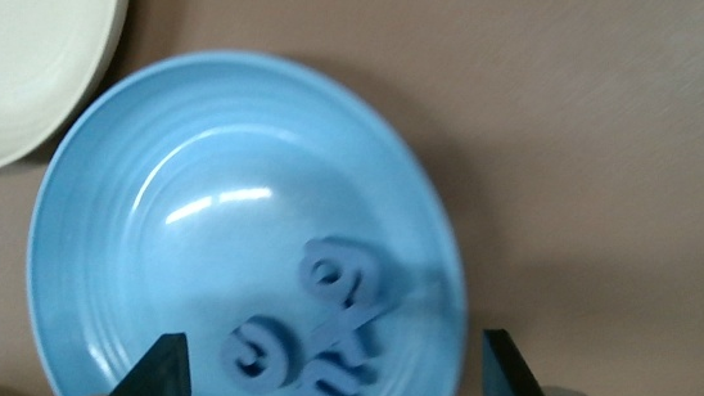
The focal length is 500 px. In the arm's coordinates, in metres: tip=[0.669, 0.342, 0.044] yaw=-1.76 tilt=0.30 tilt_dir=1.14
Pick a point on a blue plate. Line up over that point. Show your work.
Blue plate: pixel (186, 181)
Spot straight below the gripper: (370, 298)
Error right in the image ≈ -0.088 m
Error up in the image ≈ 0.045 m
Image right, in the arm's axes = (cos(yaw), sin(yaw)) = (cos(-1.76), sin(-1.76)) = (-0.188, -0.982)
Image up, in the arm's axes = (-sin(yaw), cos(yaw)) = (0.982, -0.188)
Move = error right × image right + error up × image up = -0.088 × (-0.188, -0.982) + 0.045 × (0.982, -0.188) = (0.061, 0.078) m
Goal = tip + move = (0.669, 0.342) + (0.061, 0.078) = (0.730, 0.420) m
Length of the move = √(0.061² + 0.078²) = 0.099 m
Lined up already (within 0.02 m)? 0.099 ≥ 0.02, so no
